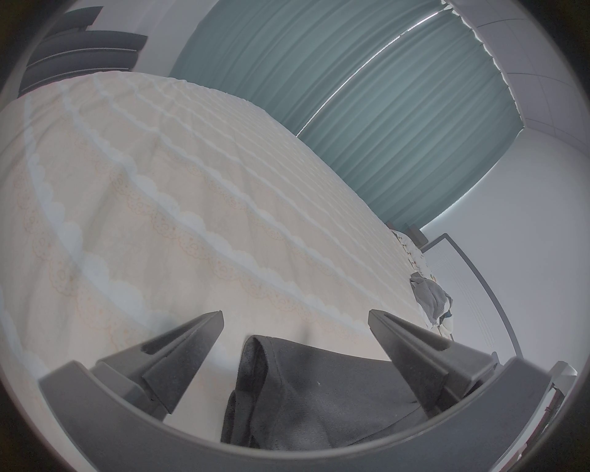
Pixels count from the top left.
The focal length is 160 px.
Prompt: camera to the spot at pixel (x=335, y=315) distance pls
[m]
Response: 0.173 meters

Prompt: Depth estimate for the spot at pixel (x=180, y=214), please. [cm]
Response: 11.6 centimeters

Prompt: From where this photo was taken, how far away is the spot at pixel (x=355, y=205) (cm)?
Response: 71.4 centimeters

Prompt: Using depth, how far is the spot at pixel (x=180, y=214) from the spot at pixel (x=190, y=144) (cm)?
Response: 13.2 centimeters

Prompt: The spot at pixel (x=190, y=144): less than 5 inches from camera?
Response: No

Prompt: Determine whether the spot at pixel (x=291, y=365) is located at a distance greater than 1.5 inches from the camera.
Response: Yes

